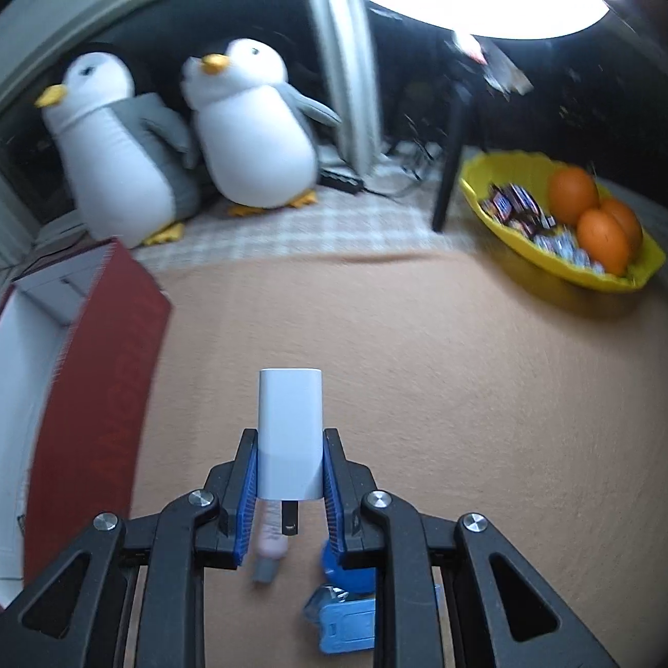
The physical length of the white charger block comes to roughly 48 millimeters.
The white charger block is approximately 23 millimeters in width.
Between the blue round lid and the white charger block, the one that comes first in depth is the white charger block.
